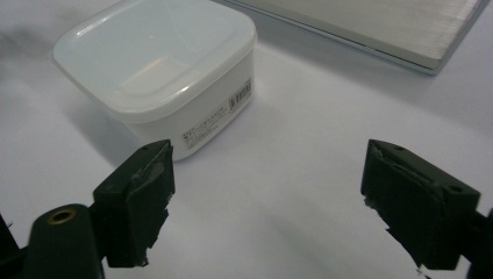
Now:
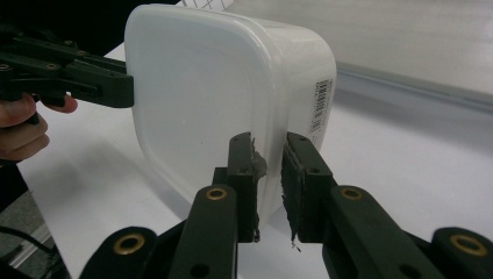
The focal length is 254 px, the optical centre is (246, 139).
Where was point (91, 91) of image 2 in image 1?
moved
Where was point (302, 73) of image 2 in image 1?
out of view
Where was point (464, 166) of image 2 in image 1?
[364, 101]
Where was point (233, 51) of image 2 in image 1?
out of view
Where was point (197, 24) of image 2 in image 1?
out of view
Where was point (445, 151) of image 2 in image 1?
[354, 89]
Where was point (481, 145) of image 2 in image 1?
[381, 87]
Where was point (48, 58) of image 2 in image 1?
out of view
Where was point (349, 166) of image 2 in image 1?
[273, 95]
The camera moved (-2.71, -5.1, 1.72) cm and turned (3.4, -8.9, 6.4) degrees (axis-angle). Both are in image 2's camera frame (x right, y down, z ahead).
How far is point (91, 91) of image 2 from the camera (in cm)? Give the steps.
Same point in image 1: it moved, so can't triangulate
Depth ~ 16.5 cm
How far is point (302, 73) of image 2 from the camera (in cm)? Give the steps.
Same point in image 1: out of view, so can't triangulate
Depth ~ 10.1 cm
